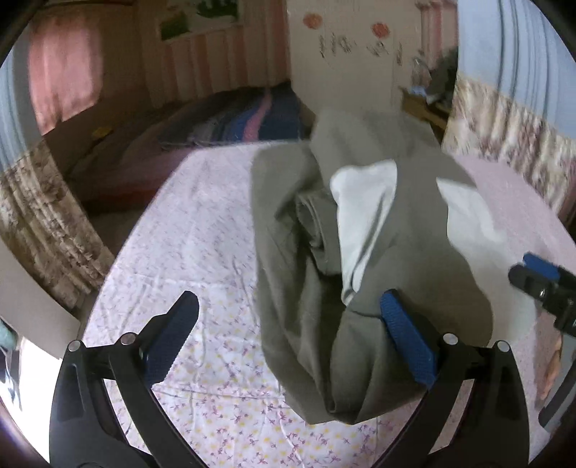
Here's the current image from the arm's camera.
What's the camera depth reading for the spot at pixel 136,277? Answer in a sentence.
It's about 22.2 cm away.
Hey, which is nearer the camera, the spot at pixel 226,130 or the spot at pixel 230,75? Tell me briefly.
Closer: the spot at pixel 226,130
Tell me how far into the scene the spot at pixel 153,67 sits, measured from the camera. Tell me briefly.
208.6 cm from the camera.
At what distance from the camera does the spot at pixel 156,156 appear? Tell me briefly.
116.6 cm, roughly.
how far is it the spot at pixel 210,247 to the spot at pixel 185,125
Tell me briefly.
Roughly 145.9 cm in a straight line.
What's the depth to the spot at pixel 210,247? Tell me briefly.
Estimated at 25.5 cm.
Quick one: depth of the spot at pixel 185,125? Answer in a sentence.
It's about 132.5 cm away.
